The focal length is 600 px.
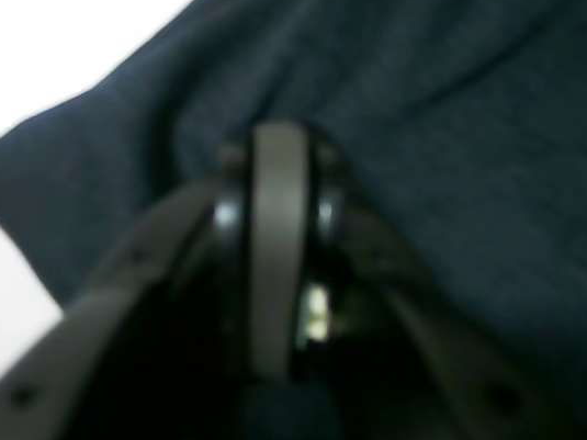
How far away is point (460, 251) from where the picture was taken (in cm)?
13.6

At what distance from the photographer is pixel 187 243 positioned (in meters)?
0.094

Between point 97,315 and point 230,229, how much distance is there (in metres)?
0.028

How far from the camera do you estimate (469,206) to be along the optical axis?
137 mm

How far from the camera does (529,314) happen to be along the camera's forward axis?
13.7cm

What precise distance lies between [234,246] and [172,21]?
58 mm

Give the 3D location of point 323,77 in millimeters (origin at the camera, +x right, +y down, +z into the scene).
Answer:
(6, -31, 131)

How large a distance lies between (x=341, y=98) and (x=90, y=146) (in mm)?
56

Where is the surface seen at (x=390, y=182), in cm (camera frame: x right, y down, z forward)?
(2.2, -0.9, 13.6)

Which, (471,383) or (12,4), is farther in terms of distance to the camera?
(12,4)

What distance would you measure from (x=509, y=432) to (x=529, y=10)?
0.343 ft

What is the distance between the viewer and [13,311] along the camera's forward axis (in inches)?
5.34

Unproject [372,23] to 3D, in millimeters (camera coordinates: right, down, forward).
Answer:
(17, -43, 131)

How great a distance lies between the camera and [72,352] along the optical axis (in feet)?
0.228

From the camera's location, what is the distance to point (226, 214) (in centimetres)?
9.9

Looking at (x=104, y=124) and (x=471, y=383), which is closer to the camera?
(x=471, y=383)

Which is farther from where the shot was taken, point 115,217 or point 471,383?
point 115,217

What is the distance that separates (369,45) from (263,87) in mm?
25

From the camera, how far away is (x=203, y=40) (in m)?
0.126

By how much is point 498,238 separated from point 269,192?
64mm

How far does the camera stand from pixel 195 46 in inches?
4.97
